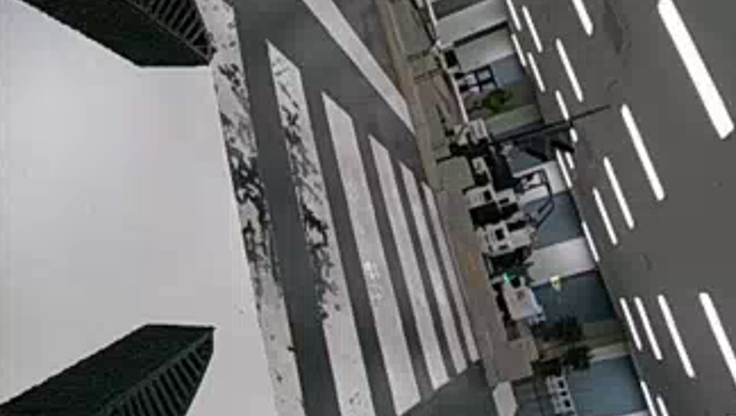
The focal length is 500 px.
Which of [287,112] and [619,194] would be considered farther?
[619,194]

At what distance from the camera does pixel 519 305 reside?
28.836ft

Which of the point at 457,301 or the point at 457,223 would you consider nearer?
the point at 457,301

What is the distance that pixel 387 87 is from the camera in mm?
6030

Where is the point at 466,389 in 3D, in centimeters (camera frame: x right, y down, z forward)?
(98.3, 179.7, 487.7)

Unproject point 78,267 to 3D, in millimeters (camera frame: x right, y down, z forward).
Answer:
(-222, 45, 392)

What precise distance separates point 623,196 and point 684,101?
3.91 meters

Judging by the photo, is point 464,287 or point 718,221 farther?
point 464,287

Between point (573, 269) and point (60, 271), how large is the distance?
602.49 inches

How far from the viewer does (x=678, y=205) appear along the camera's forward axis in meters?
5.35

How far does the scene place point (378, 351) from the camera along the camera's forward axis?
300.4 cm

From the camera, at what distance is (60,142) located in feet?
1.35

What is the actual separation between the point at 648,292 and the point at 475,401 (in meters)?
5.08

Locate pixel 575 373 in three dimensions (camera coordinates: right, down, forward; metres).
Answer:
(5.891, 4.694, 13.746)

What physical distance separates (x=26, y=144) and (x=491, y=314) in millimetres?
7294

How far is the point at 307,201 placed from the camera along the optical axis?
8.976 feet

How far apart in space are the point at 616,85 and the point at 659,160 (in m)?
1.26

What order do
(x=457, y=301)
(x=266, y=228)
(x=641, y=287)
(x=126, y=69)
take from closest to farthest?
(x=126, y=69) → (x=266, y=228) → (x=457, y=301) → (x=641, y=287)

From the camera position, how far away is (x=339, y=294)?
2.76 meters

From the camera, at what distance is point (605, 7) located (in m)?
5.51

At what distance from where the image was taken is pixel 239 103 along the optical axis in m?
2.36

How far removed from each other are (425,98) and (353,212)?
536.8 cm

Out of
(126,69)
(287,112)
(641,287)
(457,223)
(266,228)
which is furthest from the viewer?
(641,287)
